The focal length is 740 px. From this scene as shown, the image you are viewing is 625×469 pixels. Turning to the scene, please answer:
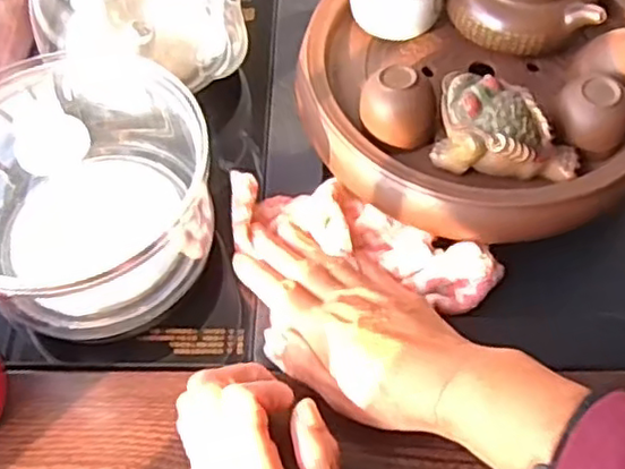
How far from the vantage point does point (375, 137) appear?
475 millimetres

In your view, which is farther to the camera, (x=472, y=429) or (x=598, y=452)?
(x=472, y=429)

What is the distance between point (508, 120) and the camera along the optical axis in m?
0.434

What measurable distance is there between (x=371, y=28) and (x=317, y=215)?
0.137m

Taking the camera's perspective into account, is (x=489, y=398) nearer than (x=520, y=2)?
Yes

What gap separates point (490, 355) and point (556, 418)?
0.054 metres

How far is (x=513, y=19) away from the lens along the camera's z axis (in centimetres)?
48.6

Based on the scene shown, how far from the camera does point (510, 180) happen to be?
458mm

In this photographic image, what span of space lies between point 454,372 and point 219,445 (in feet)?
0.412

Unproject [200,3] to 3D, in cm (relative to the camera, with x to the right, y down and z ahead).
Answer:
(-8.7, -18.0, 57.5)

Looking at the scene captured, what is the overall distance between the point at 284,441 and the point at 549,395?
13.1 cm

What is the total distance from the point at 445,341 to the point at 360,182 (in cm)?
12.4

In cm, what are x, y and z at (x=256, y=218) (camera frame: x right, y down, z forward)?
(-3.7, -1.1, 49.3)

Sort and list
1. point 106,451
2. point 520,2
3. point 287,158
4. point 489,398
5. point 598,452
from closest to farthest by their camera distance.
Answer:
point 598,452, point 489,398, point 106,451, point 520,2, point 287,158

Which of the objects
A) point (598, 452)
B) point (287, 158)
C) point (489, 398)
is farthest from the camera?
point (287, 158)

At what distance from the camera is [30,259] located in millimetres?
472

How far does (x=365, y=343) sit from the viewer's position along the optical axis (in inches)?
15.74

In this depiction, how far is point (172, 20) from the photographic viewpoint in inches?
22.29

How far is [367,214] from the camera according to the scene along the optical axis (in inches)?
19.92

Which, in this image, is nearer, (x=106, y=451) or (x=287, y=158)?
(x=106, y=451)

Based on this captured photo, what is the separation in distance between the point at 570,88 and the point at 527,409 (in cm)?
21.2

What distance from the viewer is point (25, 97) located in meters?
0.542

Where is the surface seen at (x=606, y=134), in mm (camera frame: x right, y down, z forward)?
(180, -61, 452)
